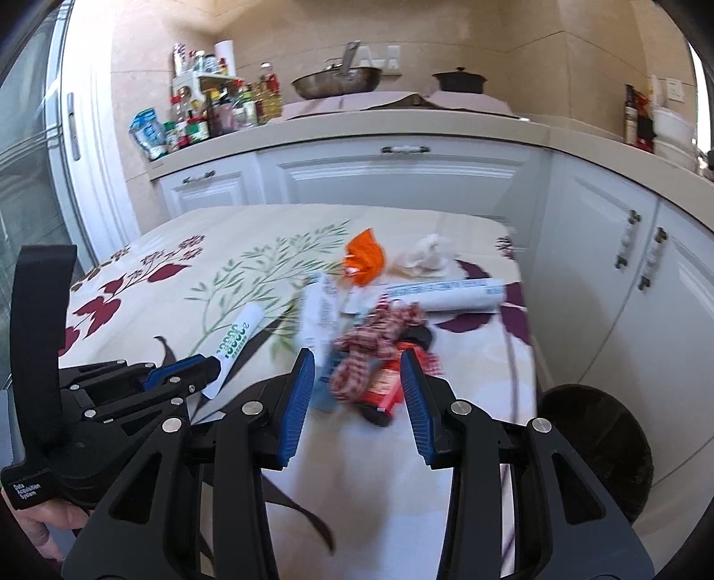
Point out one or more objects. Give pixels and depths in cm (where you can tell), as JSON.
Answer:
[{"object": "dark round bin", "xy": [598, 451]}, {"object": "red checked wrapper", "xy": [370, 352], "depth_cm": 16.4}]

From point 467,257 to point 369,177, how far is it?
1.481 feet

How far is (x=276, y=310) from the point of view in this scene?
0.821 ft

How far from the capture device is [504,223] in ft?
2.302

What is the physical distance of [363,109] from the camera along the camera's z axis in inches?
23.42

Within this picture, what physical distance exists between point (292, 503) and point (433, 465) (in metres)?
0.095

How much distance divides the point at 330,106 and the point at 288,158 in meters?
0.222

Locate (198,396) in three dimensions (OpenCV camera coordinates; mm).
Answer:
(-119, 81, 168)

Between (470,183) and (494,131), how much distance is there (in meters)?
0.161

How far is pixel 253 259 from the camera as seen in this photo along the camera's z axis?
13.46 inches

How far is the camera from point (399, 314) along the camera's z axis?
0.628 ft

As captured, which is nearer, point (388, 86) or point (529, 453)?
point (529, 453)

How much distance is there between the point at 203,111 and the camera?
69.2cm

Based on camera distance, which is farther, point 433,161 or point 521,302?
point 433,161

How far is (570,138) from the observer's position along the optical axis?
1.409ft

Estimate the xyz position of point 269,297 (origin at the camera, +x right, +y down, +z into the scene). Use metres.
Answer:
(-0.089, 0.010, 0.268)

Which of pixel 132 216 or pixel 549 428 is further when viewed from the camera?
pixel 132 216

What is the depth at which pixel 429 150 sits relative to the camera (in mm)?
596
